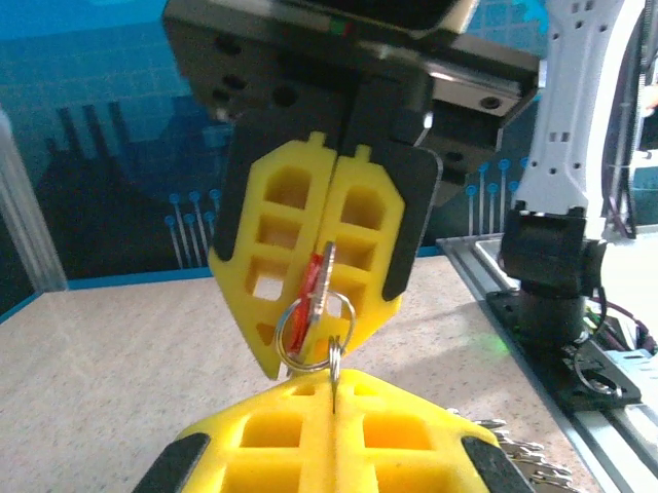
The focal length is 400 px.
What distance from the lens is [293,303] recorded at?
9.9cm

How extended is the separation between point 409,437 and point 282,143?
7.0 cm

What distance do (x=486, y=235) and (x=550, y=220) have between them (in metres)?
0.361

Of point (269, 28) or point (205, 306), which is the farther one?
point (205, 306)

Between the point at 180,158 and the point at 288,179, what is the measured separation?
0.641 meters

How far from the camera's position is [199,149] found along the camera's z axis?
673 mm

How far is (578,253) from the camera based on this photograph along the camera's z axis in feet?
1.119

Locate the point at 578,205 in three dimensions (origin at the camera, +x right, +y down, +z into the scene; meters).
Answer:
(0.216, -0.035, 0.343)

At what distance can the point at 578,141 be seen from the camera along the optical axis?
34.0 centimetres

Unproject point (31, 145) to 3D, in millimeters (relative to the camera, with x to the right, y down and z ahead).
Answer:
(-506, -171, 673)

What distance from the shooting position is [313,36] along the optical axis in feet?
0.323

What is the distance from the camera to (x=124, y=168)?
0.686 metres

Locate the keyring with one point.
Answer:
(351, 311)

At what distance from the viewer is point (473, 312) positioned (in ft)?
1.612

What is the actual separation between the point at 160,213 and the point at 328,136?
68.6 cm

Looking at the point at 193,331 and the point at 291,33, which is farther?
the point at 193,331

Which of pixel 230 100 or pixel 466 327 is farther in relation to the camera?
pixel 466 327

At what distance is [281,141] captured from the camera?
0.098 metres
